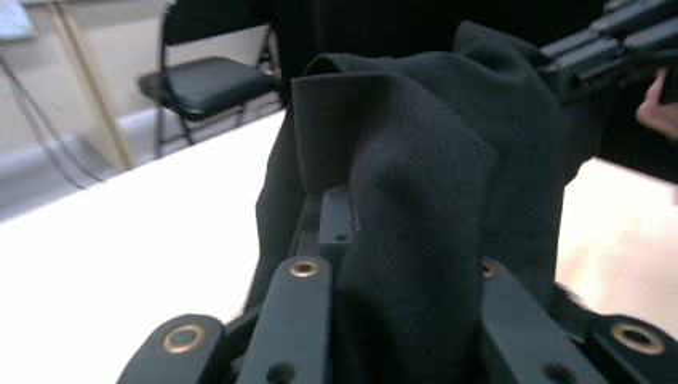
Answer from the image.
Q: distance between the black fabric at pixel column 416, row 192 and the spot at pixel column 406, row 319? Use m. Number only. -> 0.025
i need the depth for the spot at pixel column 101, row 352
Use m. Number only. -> 0.253
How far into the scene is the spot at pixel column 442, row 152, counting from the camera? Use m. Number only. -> 0.075
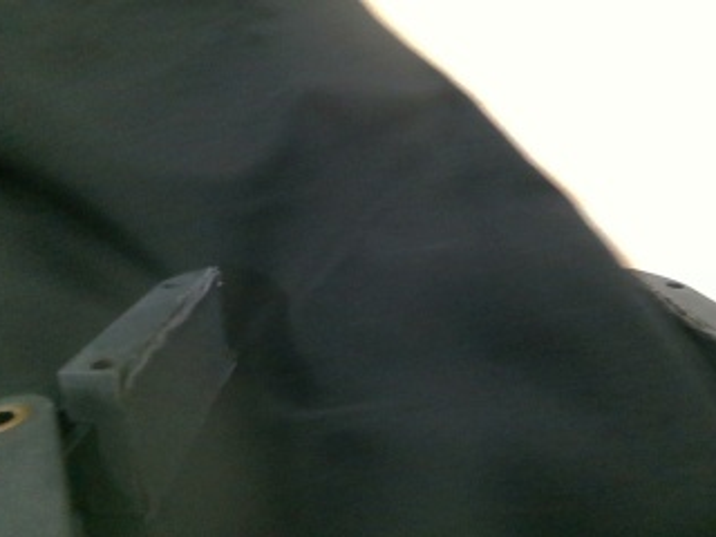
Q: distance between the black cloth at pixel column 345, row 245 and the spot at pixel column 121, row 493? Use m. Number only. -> 0.088
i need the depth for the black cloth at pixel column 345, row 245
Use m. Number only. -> 0.141
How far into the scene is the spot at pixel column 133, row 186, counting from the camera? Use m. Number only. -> 0.164
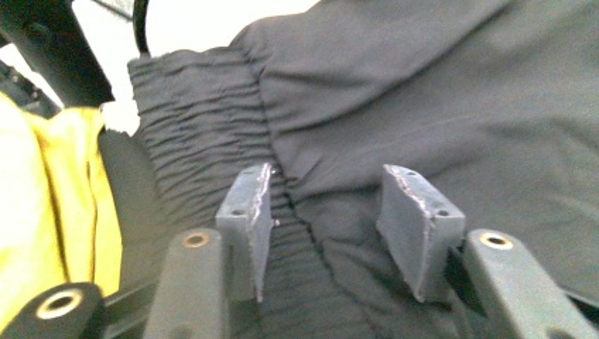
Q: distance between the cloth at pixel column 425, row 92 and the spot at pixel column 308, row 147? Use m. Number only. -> 0.074
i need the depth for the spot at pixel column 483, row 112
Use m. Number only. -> 0.165
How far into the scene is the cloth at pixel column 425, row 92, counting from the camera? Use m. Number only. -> 0.175
